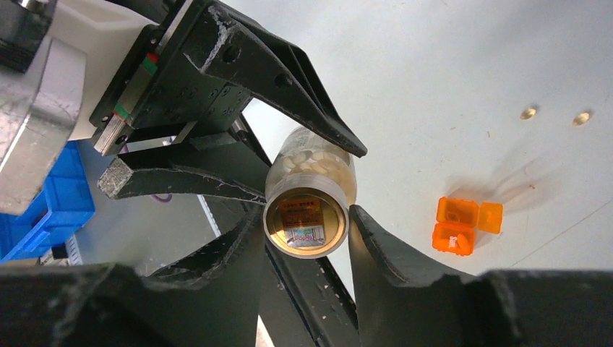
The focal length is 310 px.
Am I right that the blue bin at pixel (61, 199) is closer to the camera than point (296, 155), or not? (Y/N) N.
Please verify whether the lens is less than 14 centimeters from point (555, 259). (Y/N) N.
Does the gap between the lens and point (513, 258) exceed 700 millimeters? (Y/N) N.
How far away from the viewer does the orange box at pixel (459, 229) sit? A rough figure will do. 33 centimeters.
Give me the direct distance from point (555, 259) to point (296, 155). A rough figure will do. 30 centimeters.
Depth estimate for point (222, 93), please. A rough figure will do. 16 centimeters.
